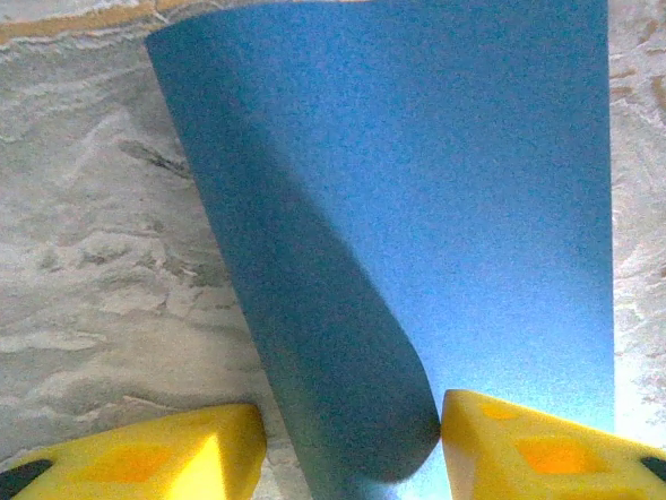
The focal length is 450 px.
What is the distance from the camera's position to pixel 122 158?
0.227ft

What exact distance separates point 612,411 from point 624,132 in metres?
0.078

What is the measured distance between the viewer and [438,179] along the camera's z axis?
8.5cm

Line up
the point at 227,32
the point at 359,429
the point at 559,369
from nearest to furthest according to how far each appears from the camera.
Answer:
the point at 227,32 → the point at 359,429 → the point at 559,369

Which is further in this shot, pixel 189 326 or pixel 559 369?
pixel 559 369

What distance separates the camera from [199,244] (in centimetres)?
7.6

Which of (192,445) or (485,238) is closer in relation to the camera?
(192,445)

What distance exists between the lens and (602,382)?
0.119 meters

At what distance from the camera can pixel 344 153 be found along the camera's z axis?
75mm

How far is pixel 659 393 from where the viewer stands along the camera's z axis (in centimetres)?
13.1

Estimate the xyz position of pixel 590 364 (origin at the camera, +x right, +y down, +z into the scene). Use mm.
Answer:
(67, 30, 115)

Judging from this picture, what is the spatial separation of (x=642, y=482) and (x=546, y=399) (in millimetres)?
57

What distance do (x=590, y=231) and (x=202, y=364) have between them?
0.091 meters

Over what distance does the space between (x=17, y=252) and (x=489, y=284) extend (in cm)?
8.7

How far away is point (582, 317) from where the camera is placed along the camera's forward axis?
0.109 meters

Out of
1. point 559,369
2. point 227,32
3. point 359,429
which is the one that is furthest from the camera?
point 559,369

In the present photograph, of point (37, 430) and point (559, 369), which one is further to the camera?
point (559, 369)

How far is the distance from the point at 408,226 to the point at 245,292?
0.033 metres

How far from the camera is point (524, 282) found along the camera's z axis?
0.325 ft

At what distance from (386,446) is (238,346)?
3.6cm

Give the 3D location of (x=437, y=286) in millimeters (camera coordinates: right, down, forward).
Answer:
(21, 8, 91)

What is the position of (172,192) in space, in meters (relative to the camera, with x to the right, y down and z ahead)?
(-0.026, -0.009, 0.073)

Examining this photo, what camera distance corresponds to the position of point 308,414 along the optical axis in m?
0.084
